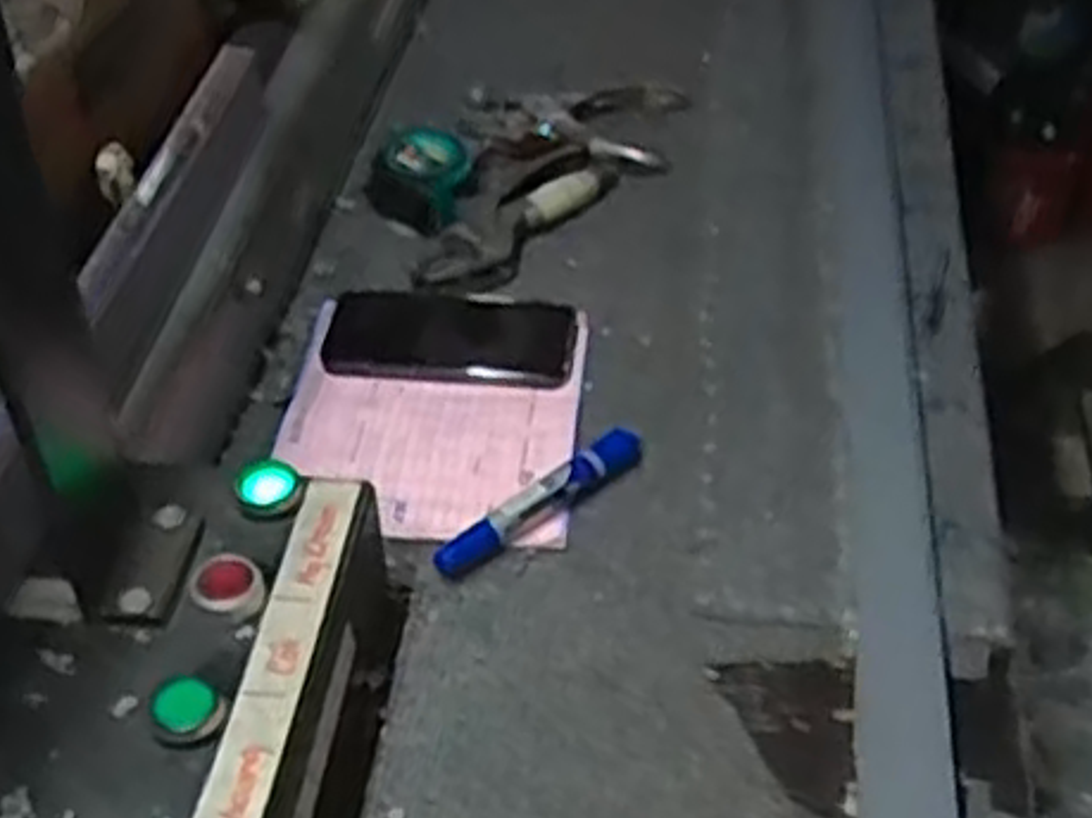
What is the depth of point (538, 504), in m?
0.695
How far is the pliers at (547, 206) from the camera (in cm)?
89.7
